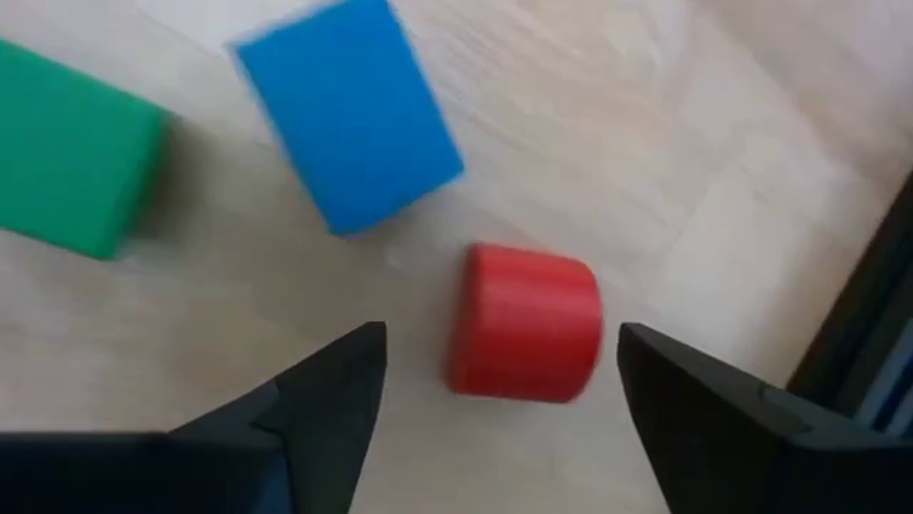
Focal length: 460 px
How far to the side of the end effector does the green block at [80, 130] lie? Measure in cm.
left 7.7 cm
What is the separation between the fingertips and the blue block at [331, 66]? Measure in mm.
approx. 69 mm
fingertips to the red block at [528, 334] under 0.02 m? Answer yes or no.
yes
